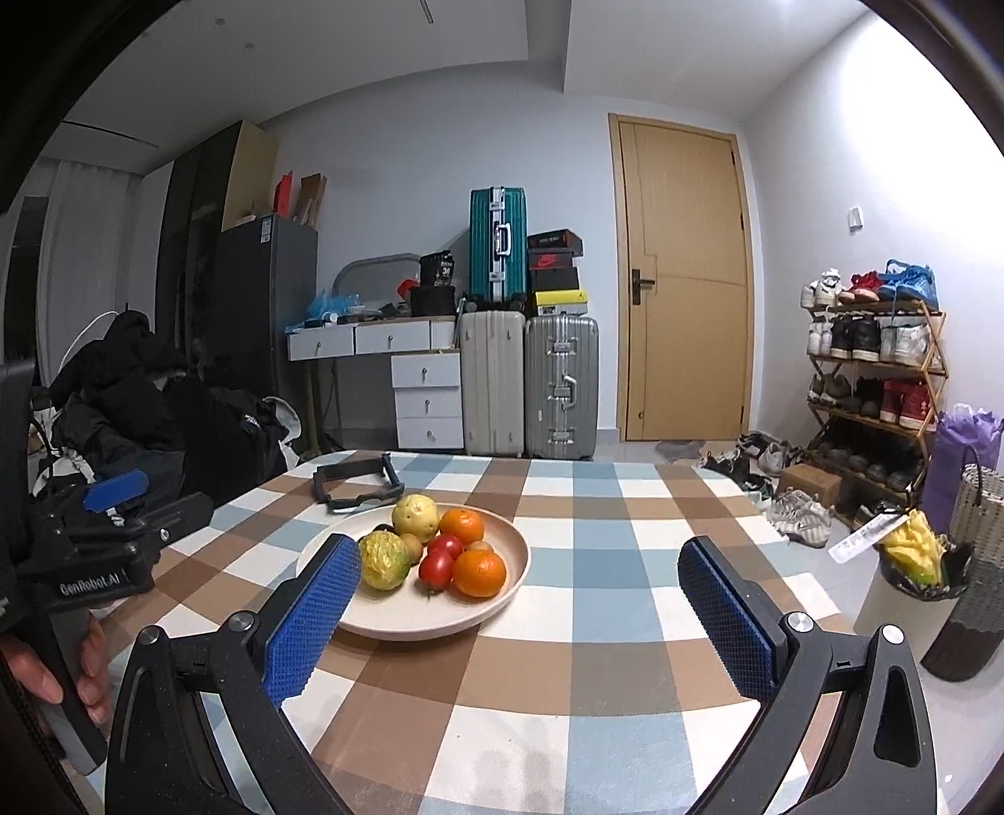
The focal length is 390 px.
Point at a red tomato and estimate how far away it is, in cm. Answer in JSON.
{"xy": [437, 567], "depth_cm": 29.8}
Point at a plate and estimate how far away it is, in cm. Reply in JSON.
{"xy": [406, 612], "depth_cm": 27.1}
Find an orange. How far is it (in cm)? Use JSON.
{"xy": [479, 570], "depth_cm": 28.6}
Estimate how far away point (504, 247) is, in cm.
188.8
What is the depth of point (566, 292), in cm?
204.1
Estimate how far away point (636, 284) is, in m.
2.577
